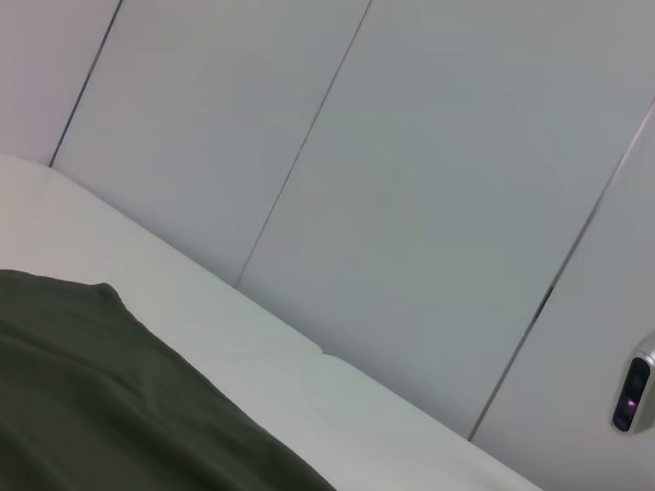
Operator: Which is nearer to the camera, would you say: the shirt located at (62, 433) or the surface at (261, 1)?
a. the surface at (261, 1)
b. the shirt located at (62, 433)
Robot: b
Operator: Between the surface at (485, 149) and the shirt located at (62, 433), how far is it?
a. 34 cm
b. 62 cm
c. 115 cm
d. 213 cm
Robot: b
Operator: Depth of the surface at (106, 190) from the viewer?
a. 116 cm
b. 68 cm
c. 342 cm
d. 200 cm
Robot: a
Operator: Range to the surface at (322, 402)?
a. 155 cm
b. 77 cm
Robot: b
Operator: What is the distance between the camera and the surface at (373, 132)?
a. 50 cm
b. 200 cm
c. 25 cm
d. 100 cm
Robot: d
